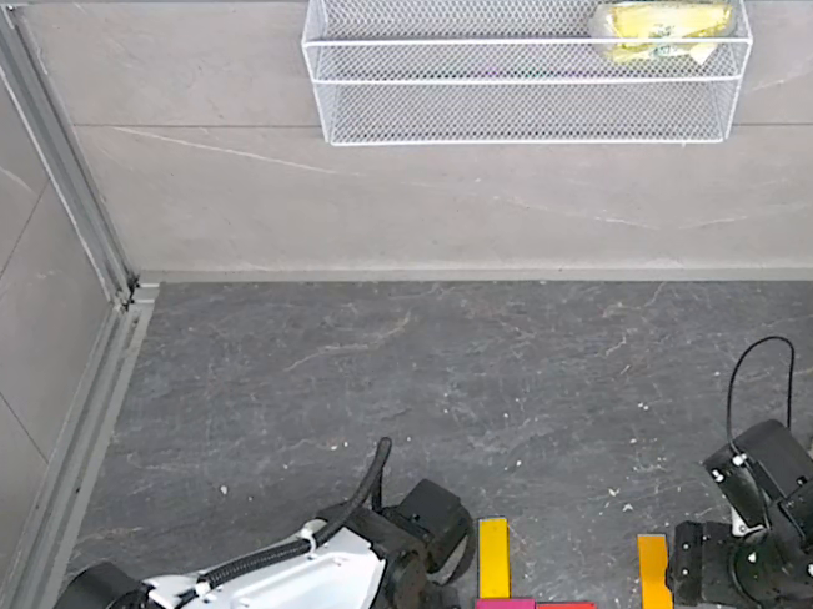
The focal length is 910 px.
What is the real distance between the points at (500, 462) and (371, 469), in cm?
35.1
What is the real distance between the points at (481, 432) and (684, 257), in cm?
39.9
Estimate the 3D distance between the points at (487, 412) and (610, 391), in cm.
15.3
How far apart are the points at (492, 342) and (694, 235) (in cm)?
31.3
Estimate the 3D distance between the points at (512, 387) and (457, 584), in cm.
27.0
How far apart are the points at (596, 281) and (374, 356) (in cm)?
31.7
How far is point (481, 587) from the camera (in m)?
0.94
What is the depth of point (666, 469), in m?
1.04
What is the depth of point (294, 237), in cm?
123.3
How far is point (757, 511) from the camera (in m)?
0.65
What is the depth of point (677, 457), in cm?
104.9
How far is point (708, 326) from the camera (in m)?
1.18
